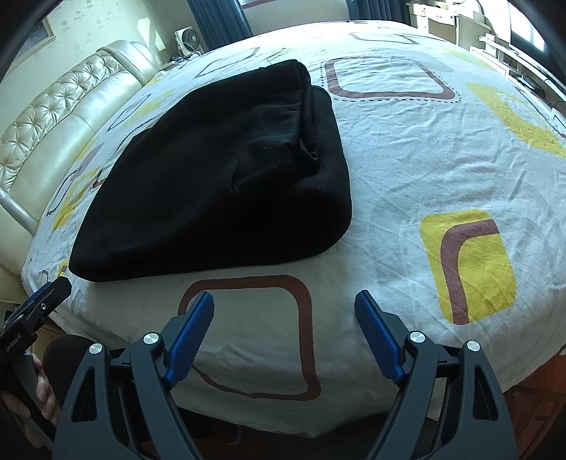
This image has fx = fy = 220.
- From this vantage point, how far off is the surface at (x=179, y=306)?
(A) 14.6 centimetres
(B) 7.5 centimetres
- (A)
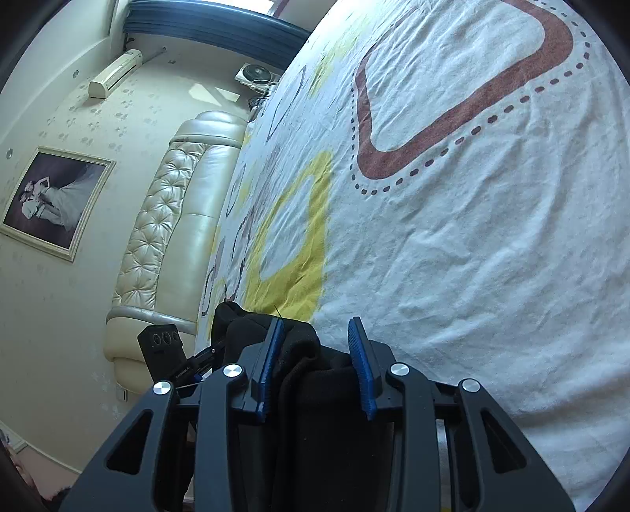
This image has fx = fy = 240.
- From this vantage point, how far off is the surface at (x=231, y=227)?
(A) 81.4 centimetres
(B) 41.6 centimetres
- (A)
